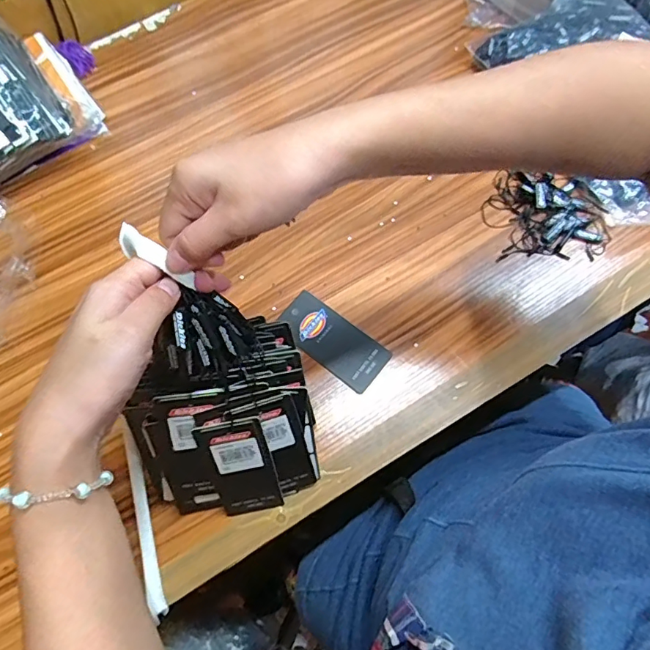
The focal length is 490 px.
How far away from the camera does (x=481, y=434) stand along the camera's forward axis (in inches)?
20.12

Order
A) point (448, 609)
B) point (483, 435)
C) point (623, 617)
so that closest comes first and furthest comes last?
point (623, 617)
point (448, 609)
point (483, 435)

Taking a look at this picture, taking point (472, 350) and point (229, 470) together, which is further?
point (472, 350)

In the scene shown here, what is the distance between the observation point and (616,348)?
1.323m

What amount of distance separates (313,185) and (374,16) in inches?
18.63

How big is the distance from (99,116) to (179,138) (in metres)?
0.097

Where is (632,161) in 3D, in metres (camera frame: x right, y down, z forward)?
(0.175, -0.092, 0.276)

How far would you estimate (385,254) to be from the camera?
0.494m

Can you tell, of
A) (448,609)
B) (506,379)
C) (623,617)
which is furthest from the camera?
(506,379)

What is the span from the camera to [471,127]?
0.847 ft

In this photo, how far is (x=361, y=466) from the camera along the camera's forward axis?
42.5 centimetres

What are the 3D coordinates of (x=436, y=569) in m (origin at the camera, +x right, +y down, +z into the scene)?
(0.068, 0.150, 0.291)

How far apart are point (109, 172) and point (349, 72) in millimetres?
302

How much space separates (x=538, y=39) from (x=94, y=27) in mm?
525

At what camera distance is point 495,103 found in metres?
0.254

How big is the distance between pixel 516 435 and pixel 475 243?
0.656 feet

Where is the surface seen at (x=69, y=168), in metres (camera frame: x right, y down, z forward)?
(-0.281, -0.171, 0.546)

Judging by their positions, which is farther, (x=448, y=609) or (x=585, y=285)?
(x=585, y=285)

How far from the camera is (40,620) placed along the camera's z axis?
0.228m

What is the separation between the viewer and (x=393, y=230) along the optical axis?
504 millimetres

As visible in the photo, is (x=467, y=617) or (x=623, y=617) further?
(x=467, y=617)

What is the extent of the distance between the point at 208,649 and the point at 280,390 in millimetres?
367

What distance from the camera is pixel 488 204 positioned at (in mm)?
507
